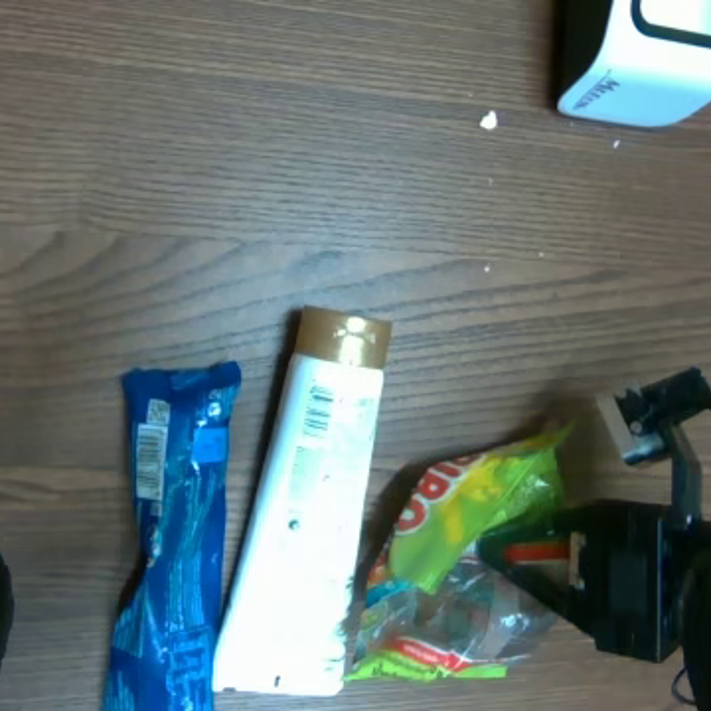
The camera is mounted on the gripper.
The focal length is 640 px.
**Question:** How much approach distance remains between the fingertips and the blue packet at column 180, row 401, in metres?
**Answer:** About 0.206 m, forward only.

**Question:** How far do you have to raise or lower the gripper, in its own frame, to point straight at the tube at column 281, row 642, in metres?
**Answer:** Roughly 0.216 m down.

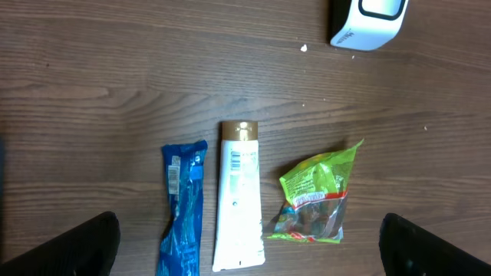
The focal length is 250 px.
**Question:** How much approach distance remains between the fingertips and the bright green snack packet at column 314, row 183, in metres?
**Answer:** About 0.219 m, forward only.

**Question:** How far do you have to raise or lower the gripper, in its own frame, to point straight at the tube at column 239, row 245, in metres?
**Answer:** Roughly 0.215 m down.

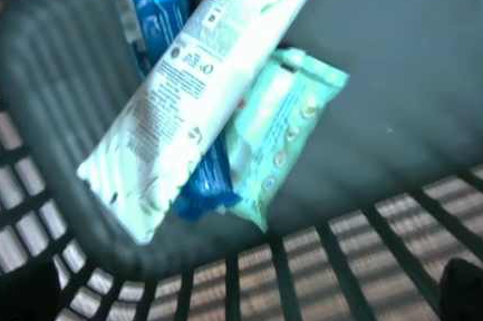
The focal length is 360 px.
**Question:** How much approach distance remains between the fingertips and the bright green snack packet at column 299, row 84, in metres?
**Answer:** About 0.169 m, forward only.

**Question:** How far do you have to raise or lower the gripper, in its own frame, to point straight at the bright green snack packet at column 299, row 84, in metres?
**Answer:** Roughly 0.005 m up.

